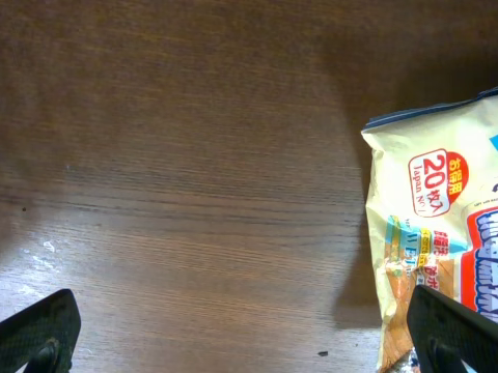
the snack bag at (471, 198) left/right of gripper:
right
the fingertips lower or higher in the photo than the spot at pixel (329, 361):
higher
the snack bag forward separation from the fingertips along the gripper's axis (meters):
0.10
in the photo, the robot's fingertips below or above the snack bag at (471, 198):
below
